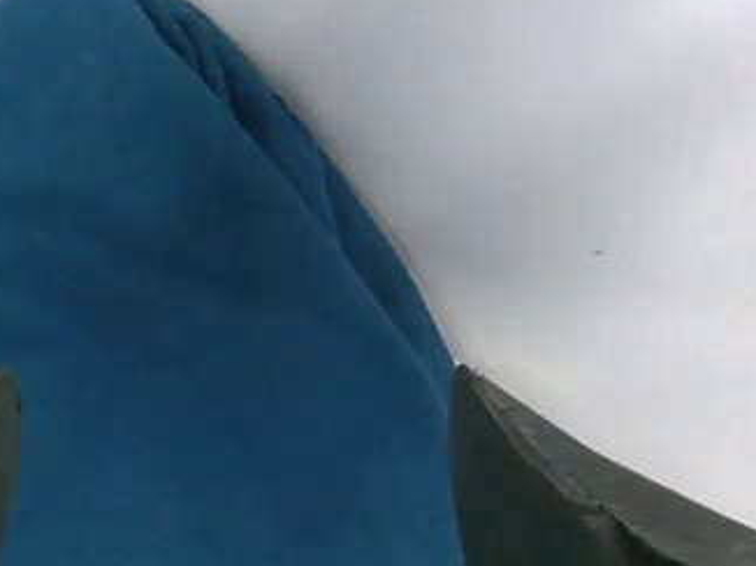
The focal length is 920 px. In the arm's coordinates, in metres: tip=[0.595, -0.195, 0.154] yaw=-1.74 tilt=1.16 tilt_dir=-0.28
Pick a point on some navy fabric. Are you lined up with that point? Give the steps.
Navy fabric: at (70, 193)
Spot straight below the gripper: (165, 442)
Offset right in the picture ≈ -0.026 m
Offset up in the picture ≈ 0.057 m
Picture right, in the arm's axes = (cos(yaw), sin(yaw)) = (cos(-1.74), sin(-1.74)) = (-0.168, -0.986)
Picture up, in the arm's axes = (-sin(yaw), cos(yaw)) = (0.986, -0.168)
Move = offset right × picture right + offset up × picture up = -0.026 × (-0.168, -0.986) + 0.057 × (0.986, -0.168) = (0.061, 0.016) m
New position = tip + move = (0.595, -0.195) + (0.061, 0.016) = (0.656, -0.179) m
Distance to move = √(0.061² + 0.016²) = 0.063 m
Lined up (within 0.02 m)? 0.063 ≥ 0.02, so no
